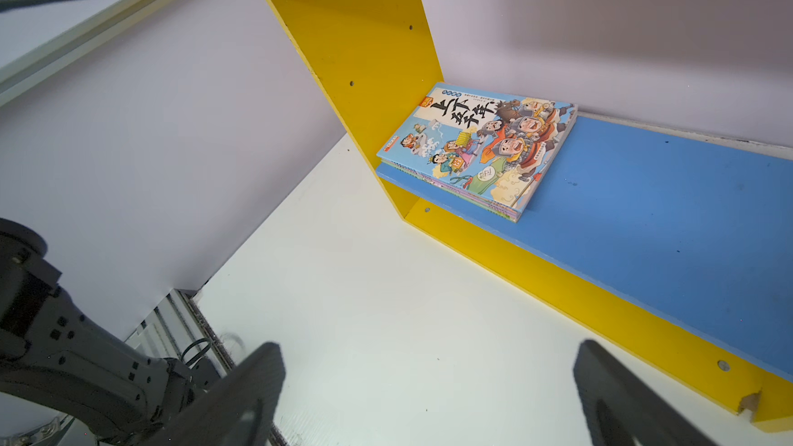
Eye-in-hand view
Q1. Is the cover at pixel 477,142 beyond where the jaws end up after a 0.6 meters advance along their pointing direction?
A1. no

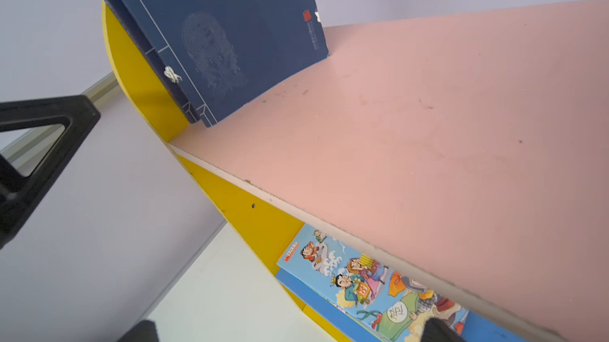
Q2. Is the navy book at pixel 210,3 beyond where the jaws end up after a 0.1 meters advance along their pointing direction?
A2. yes

